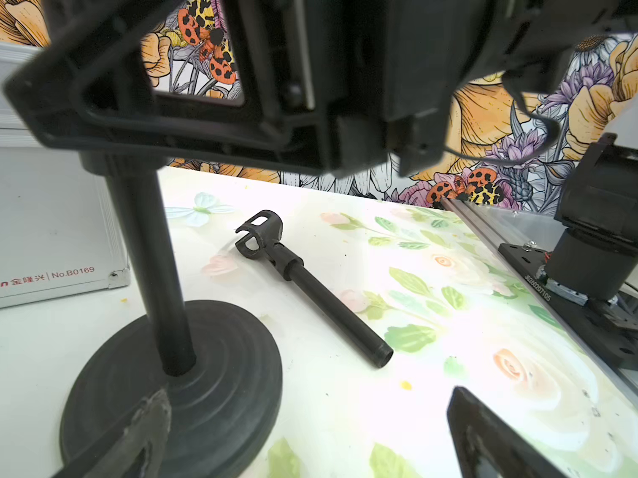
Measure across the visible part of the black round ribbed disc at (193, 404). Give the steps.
Real size ≈ 11.2 cm
Edges: (93, 355), (265, 440)
Size in the image = √((265 − 93)² + (440 − 355)²) = 192 px
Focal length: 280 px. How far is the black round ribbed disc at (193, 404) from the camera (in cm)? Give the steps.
Depth = focal length × real size / size in the image = 280 × 11.2 / 192 = 16.3 cm
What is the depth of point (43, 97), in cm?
7.5
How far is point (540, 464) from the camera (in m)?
0.063
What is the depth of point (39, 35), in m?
0.471
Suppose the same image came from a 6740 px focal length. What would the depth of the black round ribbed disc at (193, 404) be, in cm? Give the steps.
Depth = focal length × real size / size in the image = 6740 × 11.2 / 192 = 393.2 cm
